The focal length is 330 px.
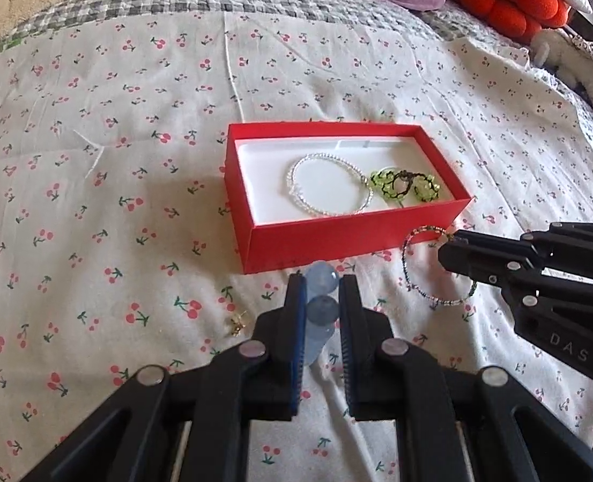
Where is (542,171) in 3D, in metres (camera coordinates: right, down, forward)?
(0.355, -0.091, 0.374)

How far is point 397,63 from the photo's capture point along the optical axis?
0.416 meters

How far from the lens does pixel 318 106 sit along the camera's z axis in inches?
13.30

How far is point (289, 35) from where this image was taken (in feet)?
1.190

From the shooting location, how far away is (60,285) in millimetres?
184

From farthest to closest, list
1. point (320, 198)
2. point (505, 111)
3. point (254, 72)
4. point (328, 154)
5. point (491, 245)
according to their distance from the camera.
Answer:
point (505, 111)
point (254, 72)
point (328, 154)
point (320, 198)
point (491, 245)

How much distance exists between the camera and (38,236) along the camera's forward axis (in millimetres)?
194

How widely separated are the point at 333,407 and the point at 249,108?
10.85 inches

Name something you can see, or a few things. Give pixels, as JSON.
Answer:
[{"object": "thin beaded bracelet", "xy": [434, 264]}]

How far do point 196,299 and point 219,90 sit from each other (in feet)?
0.737

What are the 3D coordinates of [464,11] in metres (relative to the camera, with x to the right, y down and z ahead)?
(0.470, -0.636, 0.673)

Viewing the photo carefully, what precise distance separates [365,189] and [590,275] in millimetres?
176

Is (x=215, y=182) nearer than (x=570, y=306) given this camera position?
No

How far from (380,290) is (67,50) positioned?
16.42 inches

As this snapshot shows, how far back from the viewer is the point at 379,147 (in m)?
0.279

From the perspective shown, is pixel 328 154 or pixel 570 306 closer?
pixel 570 306

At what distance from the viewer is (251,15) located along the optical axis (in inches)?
13.58

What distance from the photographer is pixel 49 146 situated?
230 mm
